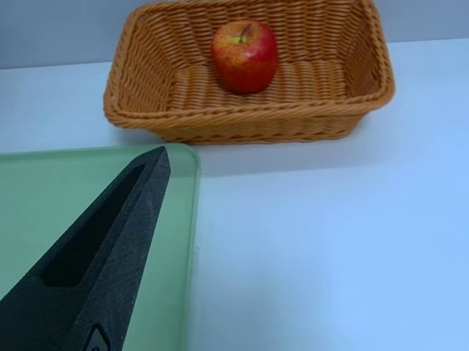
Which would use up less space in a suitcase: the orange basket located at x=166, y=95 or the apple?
The apple
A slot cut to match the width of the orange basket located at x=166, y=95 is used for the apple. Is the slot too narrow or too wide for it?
Too wide
